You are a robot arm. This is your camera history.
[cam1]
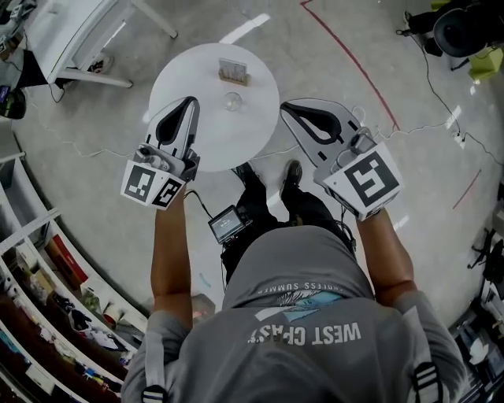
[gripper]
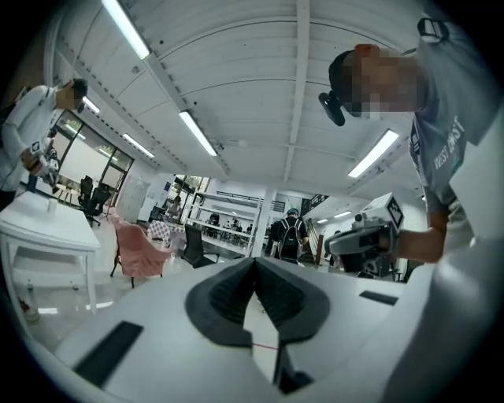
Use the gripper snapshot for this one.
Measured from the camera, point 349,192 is 2.81 meters away.
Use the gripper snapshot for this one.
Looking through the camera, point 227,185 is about 5.12 meters away.
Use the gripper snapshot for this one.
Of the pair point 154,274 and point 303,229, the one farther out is point 303,229.
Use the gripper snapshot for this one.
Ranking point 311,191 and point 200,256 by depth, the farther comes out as point 311,191.
